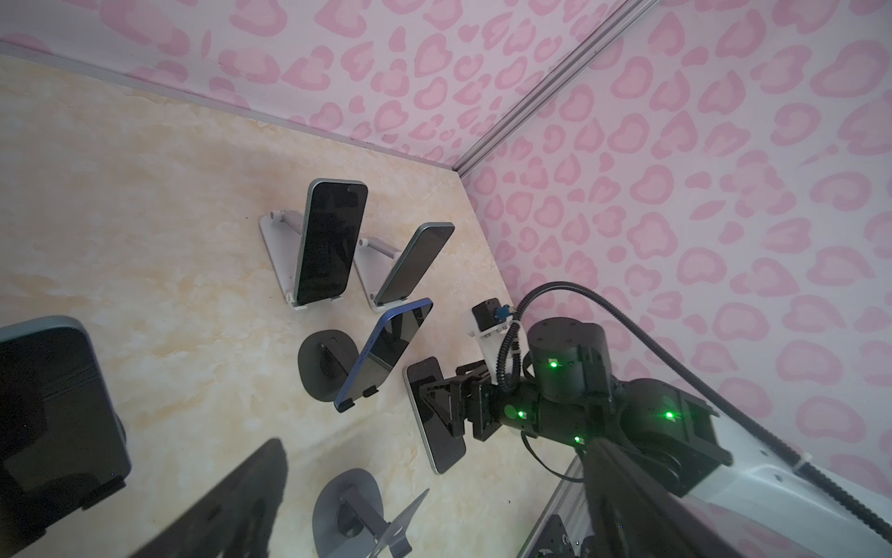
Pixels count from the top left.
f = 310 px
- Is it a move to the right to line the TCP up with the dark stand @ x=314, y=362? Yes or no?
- no
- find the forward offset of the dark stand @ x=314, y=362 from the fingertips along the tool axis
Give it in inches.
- 9.2 inches
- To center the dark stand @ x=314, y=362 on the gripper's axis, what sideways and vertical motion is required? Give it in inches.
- left: 5.8 inches, then down: 6.6 inches
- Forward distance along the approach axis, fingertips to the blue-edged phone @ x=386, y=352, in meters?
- 0.194 meters
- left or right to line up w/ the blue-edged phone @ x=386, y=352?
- left
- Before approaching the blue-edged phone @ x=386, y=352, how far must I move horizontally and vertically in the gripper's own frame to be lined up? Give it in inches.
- left: 2.0 inches, then down: 4.8 inches
